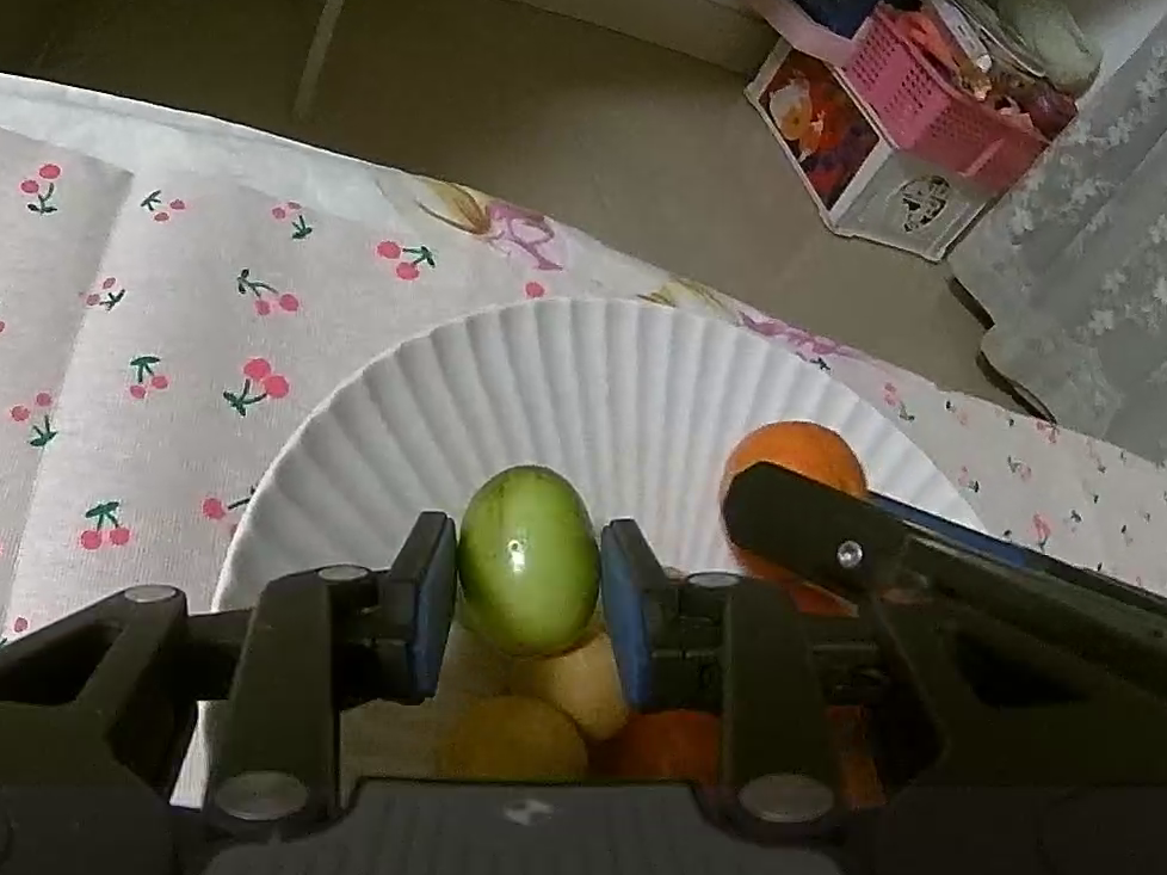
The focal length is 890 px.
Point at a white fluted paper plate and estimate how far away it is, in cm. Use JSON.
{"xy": [623, 398], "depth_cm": 21.5}
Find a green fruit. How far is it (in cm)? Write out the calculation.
Location: (530, 559)
Edge pixels: (528, 466), (528, 655)
Size in pixels = 655 − 466 = 189 px
True size ≈ 3.6 cm
Distance from the camera = focal length × true size ÷ size in pixels = 890 × 3.6 ÷ 189 = 17.0 cm
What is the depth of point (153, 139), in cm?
24.6
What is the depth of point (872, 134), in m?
1.066
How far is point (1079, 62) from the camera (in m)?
0.960
